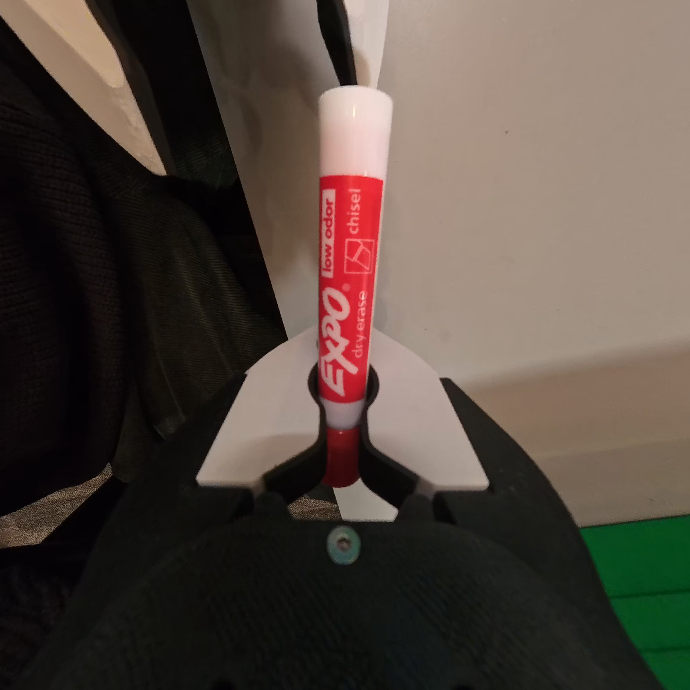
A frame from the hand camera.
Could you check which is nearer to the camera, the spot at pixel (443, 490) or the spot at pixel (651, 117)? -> the spot at pixel (443, 490)
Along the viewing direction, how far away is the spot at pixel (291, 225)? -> approx. 6.7 inches
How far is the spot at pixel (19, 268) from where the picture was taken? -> approx. 6.4 inches
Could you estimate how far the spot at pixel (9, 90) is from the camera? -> approx. 6.0 inches
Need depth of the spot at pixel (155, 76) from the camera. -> approx. 6.2 inches
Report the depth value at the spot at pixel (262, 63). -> approx. 5.8 inches
